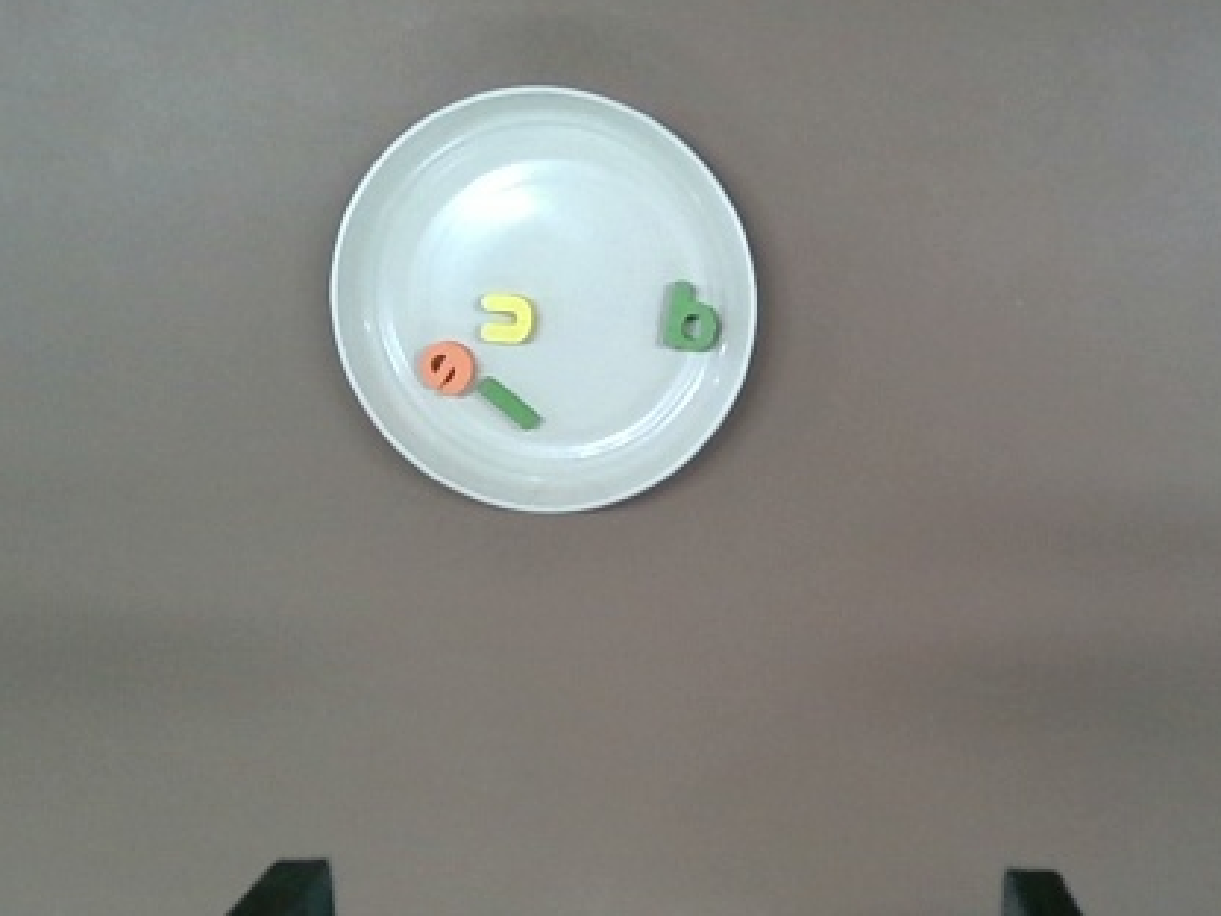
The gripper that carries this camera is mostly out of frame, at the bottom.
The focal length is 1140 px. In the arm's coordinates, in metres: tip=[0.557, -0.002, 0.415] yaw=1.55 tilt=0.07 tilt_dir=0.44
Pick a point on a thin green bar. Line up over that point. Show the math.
Thin green bar: pixel (494, 389)
Where the gripper would land: (697, 454)
Offset right in the image ≈ -0.099 m
Offset up in the image ≈ 0.036 m
Image right, in the arm's axes = (cos(yaw), sin(yaw)) = (cos(1.55), sin(1.55)) = (0.021, 1.000)
Image up, in the arm's axes = (-sin(yaw), cos(yaw)) = (-1.000, 0.021)
Move = offset right × image right + offset up × image up = -0.099 × (0.021, 1.000) + 0.036 × (-1.000, 0.021) = (-0.038, -0.098) m
New position = tip + move = (0.557, -0.002) + (-0.038, -0.098) = (0.519, -0.100) m
Distance to move = √((-0.038)² + (-0.098)²) = 0.105 m
Lined up to begin with (within 0.02 m)? 0.105 ≥ 0.02, so no
